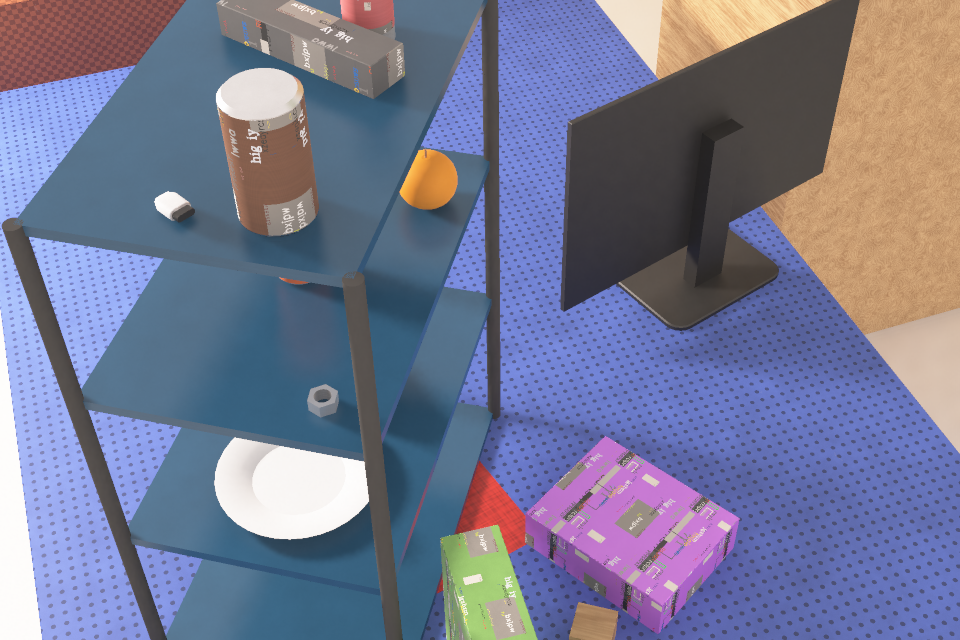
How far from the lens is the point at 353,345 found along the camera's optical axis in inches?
41.06

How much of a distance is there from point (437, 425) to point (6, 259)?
912mm

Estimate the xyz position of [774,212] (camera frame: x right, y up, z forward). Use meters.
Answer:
(0.590, 0.216, 2.586)

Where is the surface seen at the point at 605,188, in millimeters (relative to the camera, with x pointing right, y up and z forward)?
(165, 173, 1696)

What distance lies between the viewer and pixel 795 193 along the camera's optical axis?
2520 mm

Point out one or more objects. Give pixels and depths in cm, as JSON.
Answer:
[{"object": "box", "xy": [315, 42], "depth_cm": 117.6}, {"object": "plate", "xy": [288, 489], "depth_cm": 139.2}]

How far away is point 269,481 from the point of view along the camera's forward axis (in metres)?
1.400

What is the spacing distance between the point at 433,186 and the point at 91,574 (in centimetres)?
67.0

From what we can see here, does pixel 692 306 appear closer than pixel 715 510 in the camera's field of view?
No

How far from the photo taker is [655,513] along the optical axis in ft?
5.144

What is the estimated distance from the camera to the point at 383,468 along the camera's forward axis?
3.806ft

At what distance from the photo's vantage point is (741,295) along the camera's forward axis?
1917mm

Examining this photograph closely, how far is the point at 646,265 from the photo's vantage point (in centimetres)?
186.4

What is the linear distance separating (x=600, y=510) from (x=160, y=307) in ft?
1.959

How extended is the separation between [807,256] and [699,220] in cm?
89.3

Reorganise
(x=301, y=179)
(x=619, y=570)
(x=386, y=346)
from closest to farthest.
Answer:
(x=301, y=179)
(x=386, y=346)
(x=619, y=570)

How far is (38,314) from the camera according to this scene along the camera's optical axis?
1.115 metres

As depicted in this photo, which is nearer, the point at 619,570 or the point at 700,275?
the point at 619,570
